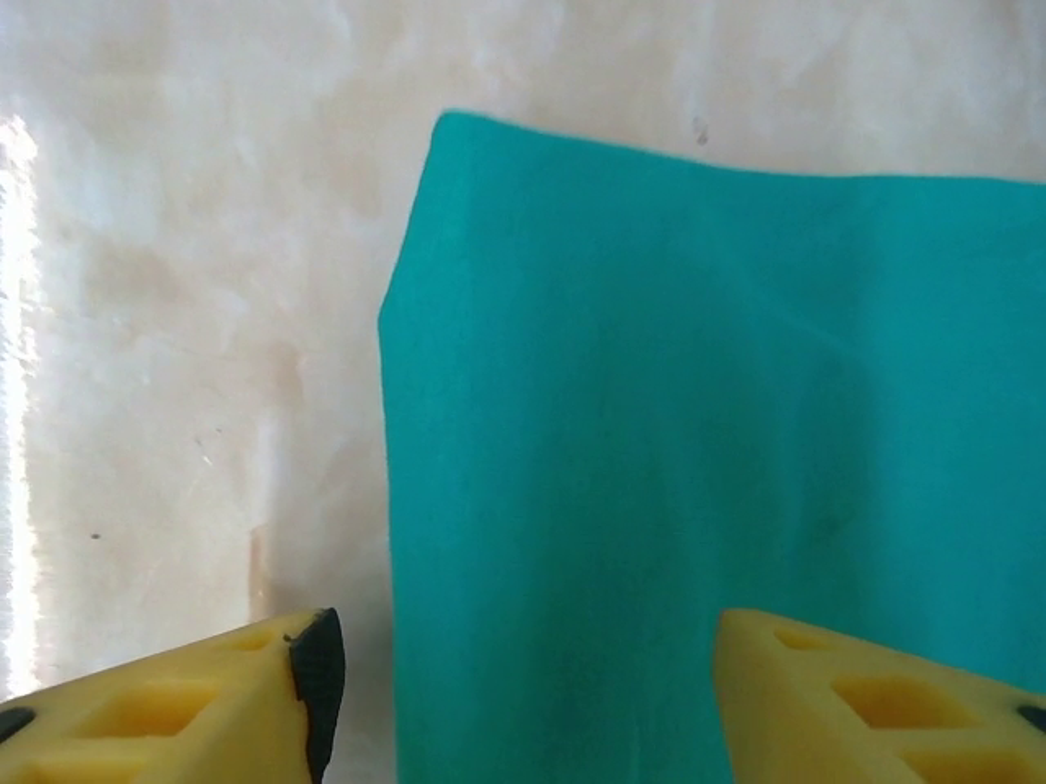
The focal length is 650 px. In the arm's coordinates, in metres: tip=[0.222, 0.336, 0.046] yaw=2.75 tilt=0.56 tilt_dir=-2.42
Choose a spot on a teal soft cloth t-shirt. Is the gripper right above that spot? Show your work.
Teal soft cloth t-shirt: pixel (688, 391)
Going straight down, the gripper lands at: (486, 595)
Error right in the picture ~ 0.043 m
Error up in the picture ~ 0.038 m
Picture right, in the arm's axes = (cos(yaw), sin(yaw)) = (cos(2.75), sin(2.75)) = (-0.924, 0.382)
Picture up, in the arm's axes = (-sin(yaw), cos(yaw)) = (-0.382, -0.924)
Move = error right * picture right + error up * picture up = 0.043 * (-0.924, 0.382) + 0.038 * (-0.382, -0.924) = (-0.054, -0.019) m
New position = tip + move = (0.222, 0.336) + (-0.054, -0.019) = (0.168, 0.317) m
Distance to move = sqrt((-0.054)**2 + (-0.019)**2) = 0.057 m
Lined up (within 0.02 m)? 0.057 >= 0.02, so no
